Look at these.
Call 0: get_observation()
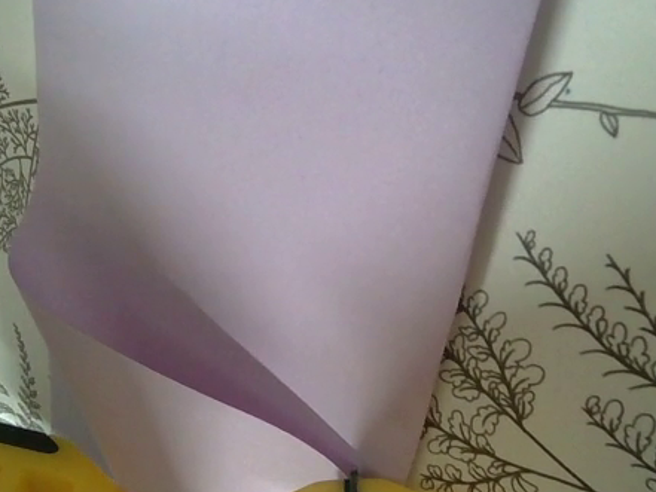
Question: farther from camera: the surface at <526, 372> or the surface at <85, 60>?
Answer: The surface at <85, 60>

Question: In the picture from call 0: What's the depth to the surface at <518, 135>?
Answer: Approx. 2.7 in

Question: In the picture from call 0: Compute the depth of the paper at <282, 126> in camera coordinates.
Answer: Approx. 3.4 in

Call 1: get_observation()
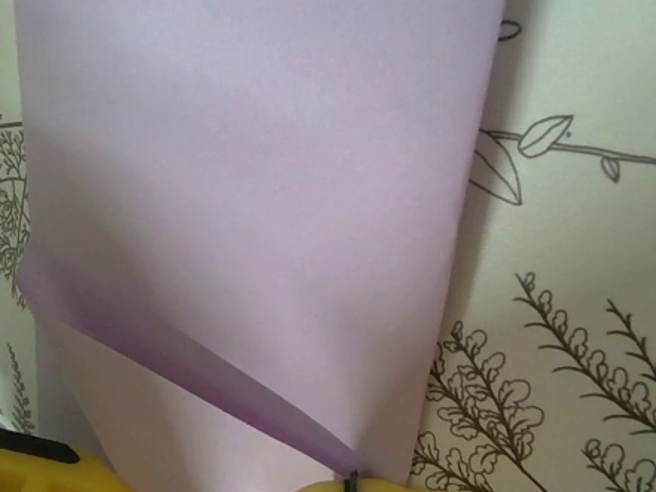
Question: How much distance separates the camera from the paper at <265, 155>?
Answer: Approx. 3.4 in

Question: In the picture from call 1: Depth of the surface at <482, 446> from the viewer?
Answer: Approx. 3.0 in

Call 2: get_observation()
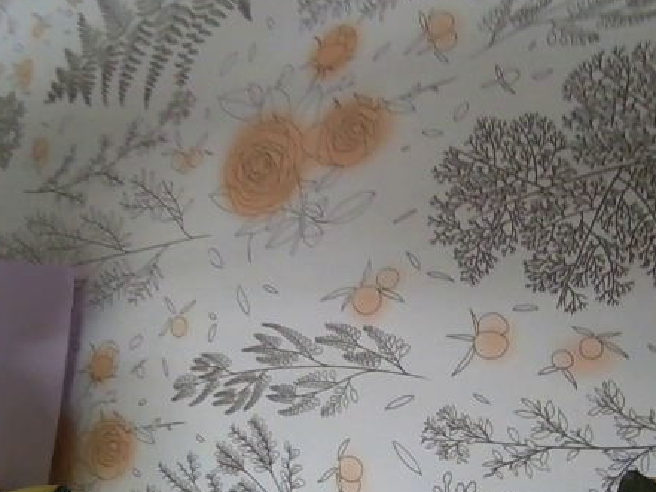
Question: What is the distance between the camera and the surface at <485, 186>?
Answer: Approx. 7.9 in

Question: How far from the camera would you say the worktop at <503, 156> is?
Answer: Approx. 7.8 in

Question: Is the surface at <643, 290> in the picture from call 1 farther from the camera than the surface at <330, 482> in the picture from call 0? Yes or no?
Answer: No

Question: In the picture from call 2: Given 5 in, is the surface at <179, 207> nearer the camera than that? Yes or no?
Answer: No

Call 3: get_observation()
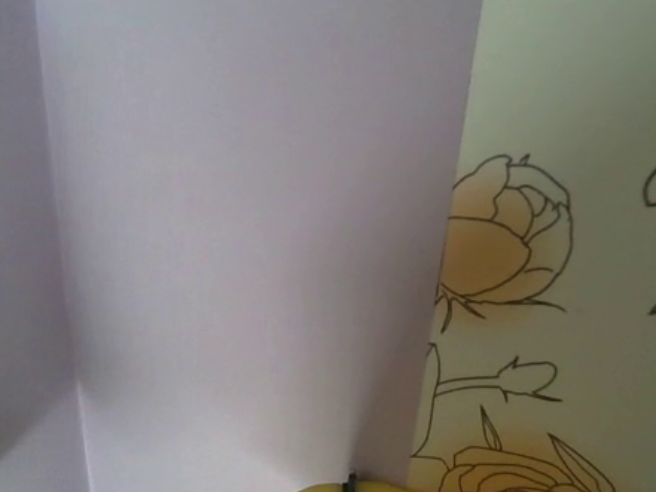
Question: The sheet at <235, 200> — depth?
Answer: Approx. 3.5 in

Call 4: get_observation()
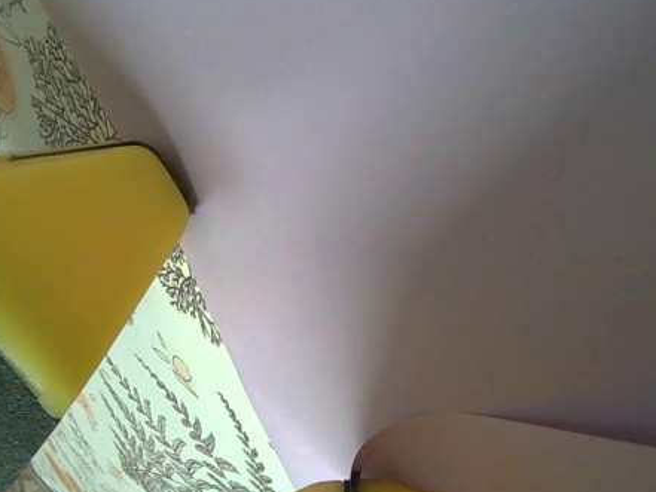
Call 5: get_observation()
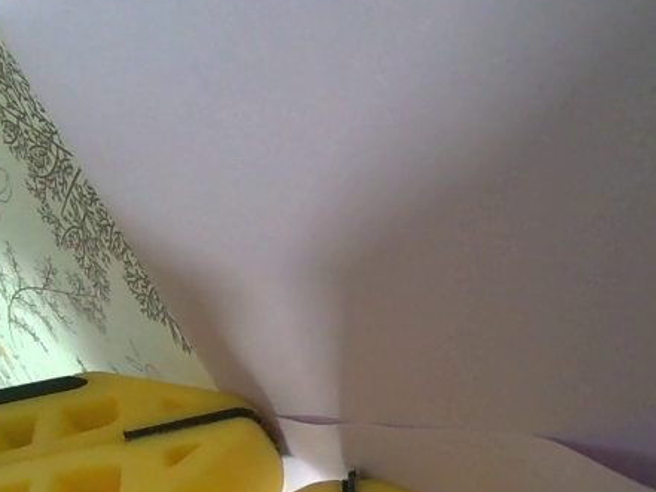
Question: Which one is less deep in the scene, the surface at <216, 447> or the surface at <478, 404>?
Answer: The surface at <478, 404>

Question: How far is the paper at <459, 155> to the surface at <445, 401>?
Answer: Approx. 1.2 in

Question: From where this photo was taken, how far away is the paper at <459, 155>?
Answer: Approx. 2.1 in

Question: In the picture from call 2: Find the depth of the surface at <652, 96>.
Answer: Approx. 7.1 in

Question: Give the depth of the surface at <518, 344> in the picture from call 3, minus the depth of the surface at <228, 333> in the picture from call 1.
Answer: -1.2 in

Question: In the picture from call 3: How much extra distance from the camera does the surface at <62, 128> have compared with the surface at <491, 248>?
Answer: Approx. 1.9 in

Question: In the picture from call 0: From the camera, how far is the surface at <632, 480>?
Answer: Approx. 2.7 in

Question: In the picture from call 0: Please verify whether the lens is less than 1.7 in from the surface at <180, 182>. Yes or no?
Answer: No

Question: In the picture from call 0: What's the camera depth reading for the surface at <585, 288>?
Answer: Approx. 2.7 in

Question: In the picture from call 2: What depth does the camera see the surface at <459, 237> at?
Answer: Approx. 7.9 in

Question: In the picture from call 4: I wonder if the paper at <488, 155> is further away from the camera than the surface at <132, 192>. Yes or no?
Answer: No

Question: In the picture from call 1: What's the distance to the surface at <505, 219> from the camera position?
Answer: Approx. 2.7 in

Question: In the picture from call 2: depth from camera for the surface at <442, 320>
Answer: Approx. 7.7 in

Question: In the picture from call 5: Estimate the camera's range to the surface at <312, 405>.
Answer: Approx. 3.6 in

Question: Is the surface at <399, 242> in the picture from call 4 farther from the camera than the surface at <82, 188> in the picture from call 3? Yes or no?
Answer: No

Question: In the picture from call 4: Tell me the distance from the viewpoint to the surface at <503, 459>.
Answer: Approx. 2.7 in

